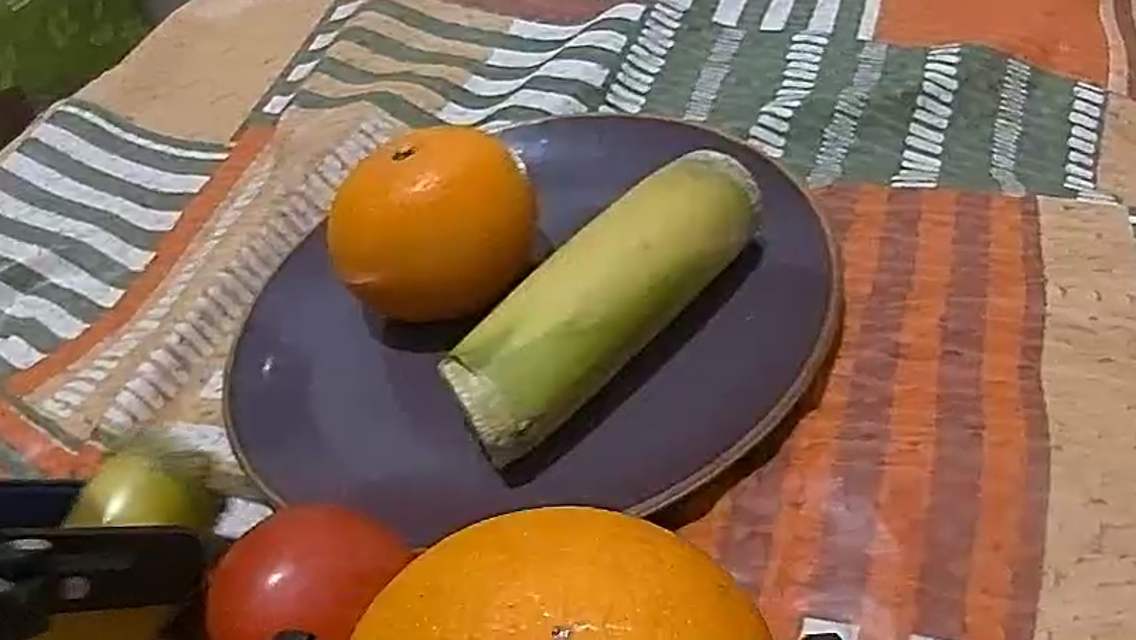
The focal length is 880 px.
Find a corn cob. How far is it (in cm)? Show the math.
Pixel: (675, 230)
Opposite edges: (558, 249), (646, 343)
Apparent span = √((646 − 558)² + (343 − 249)²) = 129 px
Actual span ≈ 3.6 cm
Depth = focal length × actual span ÷ apparent span = 880 × 3.6 ÷ 129 = 24.6 cm
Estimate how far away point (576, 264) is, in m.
0.23
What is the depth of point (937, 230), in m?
0.26
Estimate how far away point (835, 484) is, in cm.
20.0
